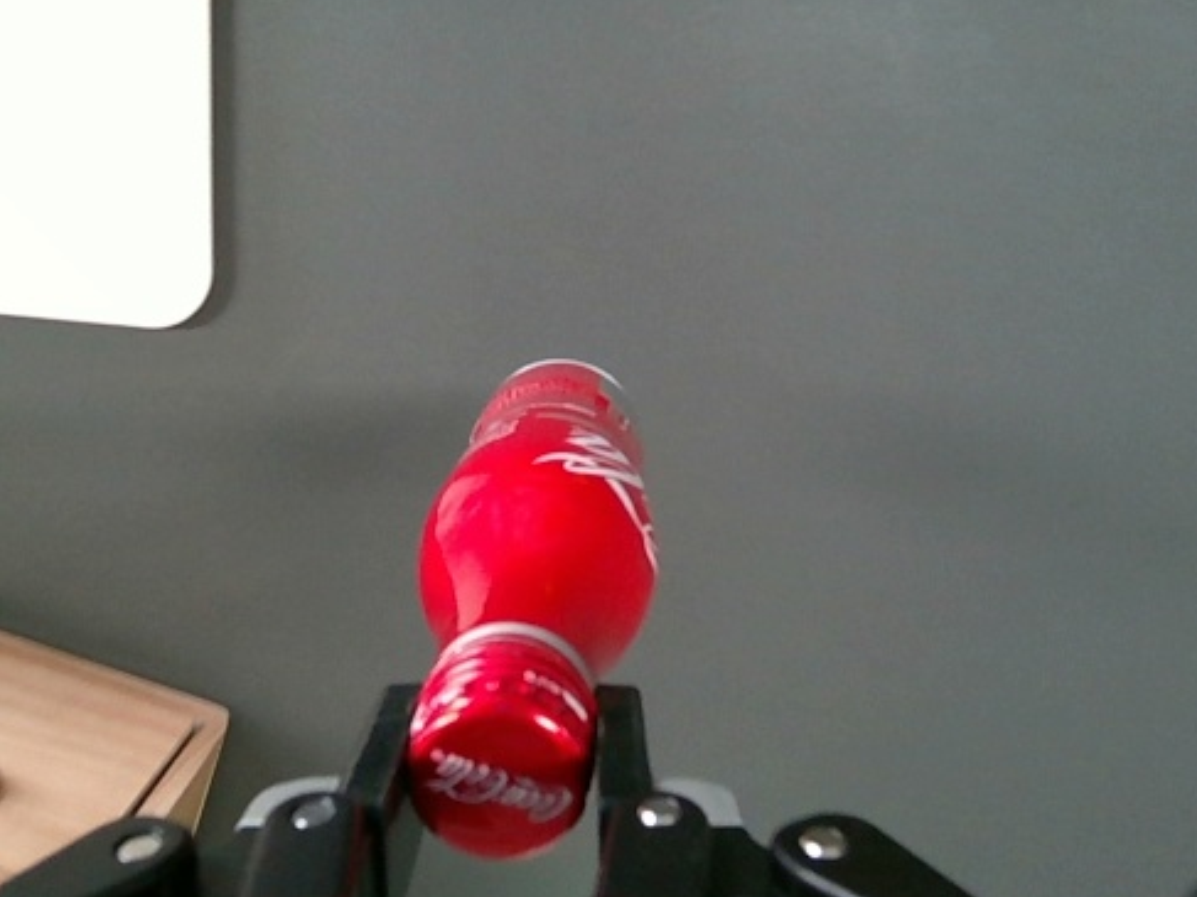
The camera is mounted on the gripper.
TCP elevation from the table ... 37.2 cm
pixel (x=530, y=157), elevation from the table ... 0.0 cm
